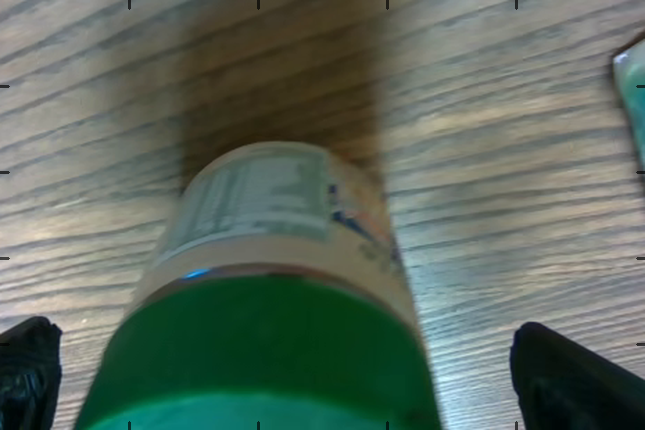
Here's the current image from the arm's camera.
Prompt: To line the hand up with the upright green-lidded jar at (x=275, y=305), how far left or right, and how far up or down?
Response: Move the gripper 0.3 centimeters to the left and 2.3 centimeters up.

